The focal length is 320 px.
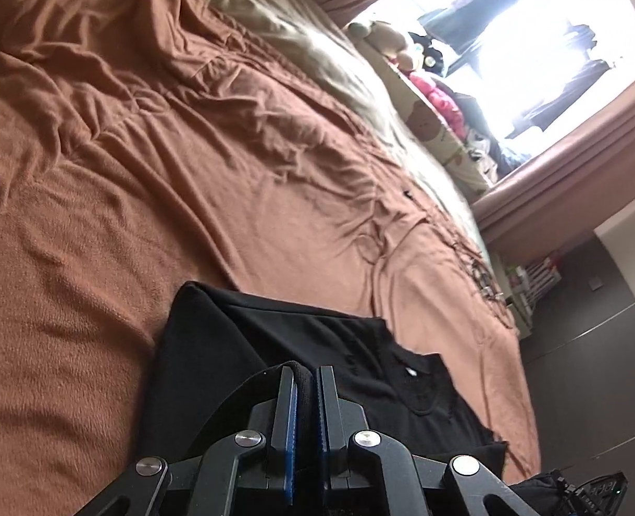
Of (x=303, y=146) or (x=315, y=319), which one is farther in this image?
(x=303, y=146)

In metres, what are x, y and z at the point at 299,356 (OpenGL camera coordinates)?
(-0.015, -0.085, -0.268)

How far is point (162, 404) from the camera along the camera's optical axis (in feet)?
0.54

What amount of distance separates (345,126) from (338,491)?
0.73 meters

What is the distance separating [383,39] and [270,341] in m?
1.51

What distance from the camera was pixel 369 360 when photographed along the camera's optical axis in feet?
1.11

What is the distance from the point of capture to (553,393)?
1307mm

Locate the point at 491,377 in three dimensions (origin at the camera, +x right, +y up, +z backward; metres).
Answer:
(0.403, -0.262, -0.623)

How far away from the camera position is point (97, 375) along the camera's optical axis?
0.507 feet

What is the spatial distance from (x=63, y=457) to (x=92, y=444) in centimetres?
2.1

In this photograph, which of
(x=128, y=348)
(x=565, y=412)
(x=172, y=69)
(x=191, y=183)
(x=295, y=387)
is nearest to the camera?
(x=295, y=387)

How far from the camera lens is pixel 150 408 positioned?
0.524 ft

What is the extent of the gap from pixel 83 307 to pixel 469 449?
0.51 m

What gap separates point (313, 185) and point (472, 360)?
470mm

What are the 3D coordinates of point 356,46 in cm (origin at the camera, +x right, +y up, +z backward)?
(18.6, 98.8, -125.2)

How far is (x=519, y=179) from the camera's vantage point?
1.47 m

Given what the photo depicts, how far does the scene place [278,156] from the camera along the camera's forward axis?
454mm

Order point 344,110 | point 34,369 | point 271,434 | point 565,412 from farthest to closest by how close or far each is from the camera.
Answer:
point 565,412
point 344,110
point 34,369
point 271,434

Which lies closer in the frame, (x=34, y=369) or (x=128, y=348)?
(x=34, y=369)

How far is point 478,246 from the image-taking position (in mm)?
1146

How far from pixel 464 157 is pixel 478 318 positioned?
3.820 ft

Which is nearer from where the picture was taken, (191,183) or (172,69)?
(191,183)

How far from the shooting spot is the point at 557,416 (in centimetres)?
120.6
